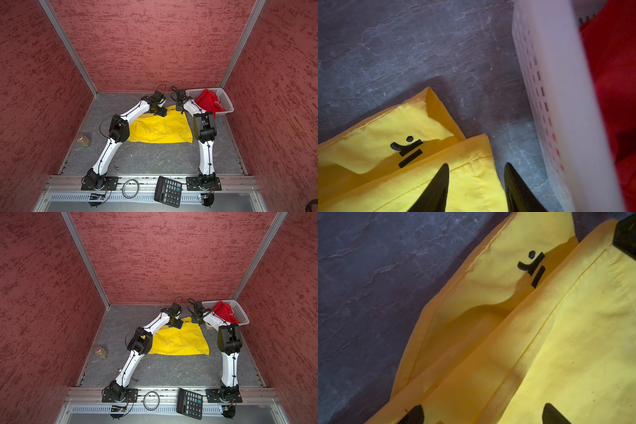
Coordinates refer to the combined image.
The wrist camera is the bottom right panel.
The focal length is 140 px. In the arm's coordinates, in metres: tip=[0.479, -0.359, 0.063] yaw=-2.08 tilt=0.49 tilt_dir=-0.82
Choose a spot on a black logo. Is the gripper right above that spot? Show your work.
Black logo: at (532, 267)
Going straight down, the gripper lands at: (473, 386)
Error right in the image ~ 0.053 m
Error up in the image ~ 0.105 m
Image right, in the arm's axes = (cos(yaw), sin(yaw)) = (cos(-2.08), sin(-2.08)) = (-0.487, -0.873)
Image up, in the arm's axes = (-sin(yaw), cos(yaw)) = (0.873, -0.487)
Move = error right * image right + error up * image up = 0.053 * (-0.487, -0.873) + 0.105 * (0.873, -0.487) = (0.066, -0.097) m
Goal = tip + move = (0.479, -0.359) + (0.066, -0.097) = (0.545, -0.456) m
Distance to move = sqrt(0.066**2 + (-0.097)**2) = 0.117 m
Lined up (within 0.02 m)? 0.117 >= 0.02, so no
